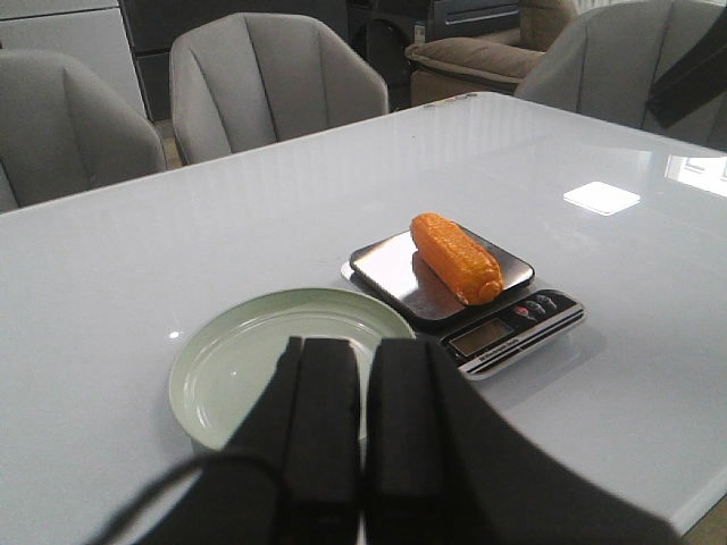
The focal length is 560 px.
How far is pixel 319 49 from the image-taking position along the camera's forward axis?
1.238 meters

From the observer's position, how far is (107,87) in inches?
40.66

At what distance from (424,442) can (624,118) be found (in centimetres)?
125.4

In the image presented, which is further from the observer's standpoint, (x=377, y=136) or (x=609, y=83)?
(x=609, y=83)

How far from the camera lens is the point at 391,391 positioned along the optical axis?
96 mm

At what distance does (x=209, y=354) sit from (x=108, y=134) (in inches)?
27.58

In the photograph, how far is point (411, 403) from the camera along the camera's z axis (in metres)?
0.092

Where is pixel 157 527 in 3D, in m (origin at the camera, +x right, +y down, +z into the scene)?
(-0.023, 0.031, 0.062)

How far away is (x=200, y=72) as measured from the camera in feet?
3.730

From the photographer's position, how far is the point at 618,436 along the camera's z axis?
401 millimetres

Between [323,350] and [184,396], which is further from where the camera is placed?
[184,396]

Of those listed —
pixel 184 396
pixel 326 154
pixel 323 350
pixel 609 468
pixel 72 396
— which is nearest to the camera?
pixel 323 350

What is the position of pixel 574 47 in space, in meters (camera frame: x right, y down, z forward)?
(0.417, -0.399, 1.118)

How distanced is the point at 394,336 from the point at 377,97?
2.794ft

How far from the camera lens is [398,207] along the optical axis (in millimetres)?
732

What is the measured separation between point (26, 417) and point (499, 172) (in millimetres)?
639

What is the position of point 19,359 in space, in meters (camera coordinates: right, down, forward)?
(-0.311, 0.101, 0.508)

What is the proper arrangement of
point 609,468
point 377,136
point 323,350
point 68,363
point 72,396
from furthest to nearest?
point 377,136 → point 68,363 → point 72,396 → point 609,468 → point 323,350

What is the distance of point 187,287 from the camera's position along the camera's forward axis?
0.593 m

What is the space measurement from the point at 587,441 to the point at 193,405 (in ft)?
0.953

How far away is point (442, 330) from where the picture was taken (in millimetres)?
471

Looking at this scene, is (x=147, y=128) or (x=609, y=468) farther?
(x=147, y=128)

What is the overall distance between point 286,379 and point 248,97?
119.3cm
